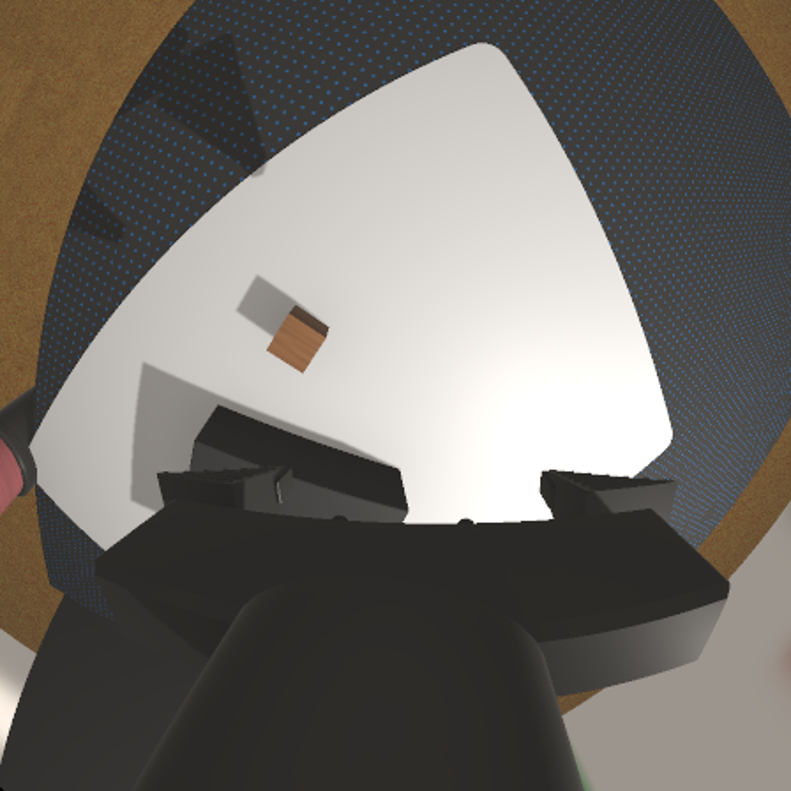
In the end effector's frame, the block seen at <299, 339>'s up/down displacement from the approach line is 5.3 cm up.
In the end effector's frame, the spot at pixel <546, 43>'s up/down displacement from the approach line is 28.2 cm up.
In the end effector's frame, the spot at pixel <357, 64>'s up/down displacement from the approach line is 23.9 cm up.
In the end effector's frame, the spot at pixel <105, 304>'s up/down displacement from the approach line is 8.5 cm up.
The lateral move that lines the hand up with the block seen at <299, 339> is 7.6 cm to the left.
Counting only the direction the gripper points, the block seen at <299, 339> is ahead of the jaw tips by 8.5 cm.
